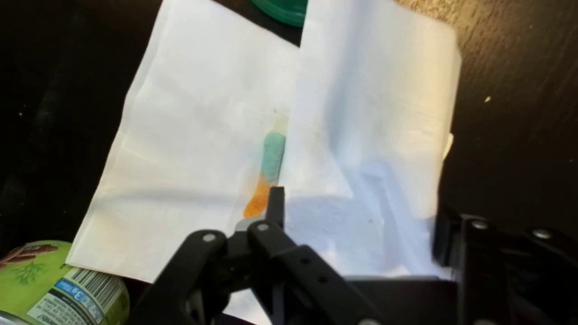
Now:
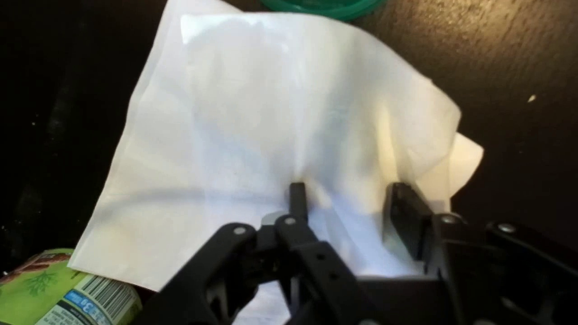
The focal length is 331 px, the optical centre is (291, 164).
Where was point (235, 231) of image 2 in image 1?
on the gripper
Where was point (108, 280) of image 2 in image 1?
[97, 272]
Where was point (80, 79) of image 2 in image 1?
[73, 72]
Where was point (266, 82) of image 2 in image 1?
[258, 79]
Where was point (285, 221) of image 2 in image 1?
on the gripper
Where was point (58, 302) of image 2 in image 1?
[49, 290]
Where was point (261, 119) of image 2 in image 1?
[252, 113]
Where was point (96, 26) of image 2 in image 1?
[92, 21]
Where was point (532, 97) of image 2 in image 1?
[487, 98]
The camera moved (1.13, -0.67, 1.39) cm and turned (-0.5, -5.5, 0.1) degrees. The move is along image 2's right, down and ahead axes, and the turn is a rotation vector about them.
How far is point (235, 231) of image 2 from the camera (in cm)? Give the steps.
Same point in image 1: it moves with the camera, so can't triangulate
Depth ≈ 11.5 cm
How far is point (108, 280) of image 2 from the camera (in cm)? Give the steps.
Same point in image 1: (97, 272)
Lens distortion: small
Without the rotation = (97, 272) rotated by (0.5, 5.5, -0.1) degrees = (138, 264)
Disparity in x = 138 - 108 = 30 px
Pixels from centre = 138 - 291 = -153 px
Depth = (focal length * move right - pixels from centre * move ahead) / disparity = (331 * 1.13 - (-153) * 1.39) / 30 = (374.03 - (-212.67)) / 30 = 586.7 / 30 = 19.6 cm
